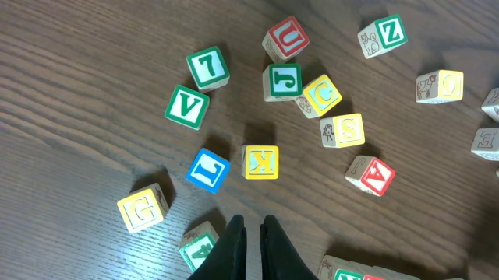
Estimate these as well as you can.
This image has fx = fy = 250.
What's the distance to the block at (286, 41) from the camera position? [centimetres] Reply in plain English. About 23 centimetres.
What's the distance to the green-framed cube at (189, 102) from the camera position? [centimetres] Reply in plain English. About 22 centimetres.
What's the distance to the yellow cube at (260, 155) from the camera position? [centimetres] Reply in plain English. About 23 centimetres.
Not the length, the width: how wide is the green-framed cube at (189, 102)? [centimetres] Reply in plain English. About 3 centimetres across.
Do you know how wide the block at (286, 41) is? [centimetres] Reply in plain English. Best guess: 4 centimetres.
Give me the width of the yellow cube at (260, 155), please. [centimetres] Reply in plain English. It's about 3 centimetres across.
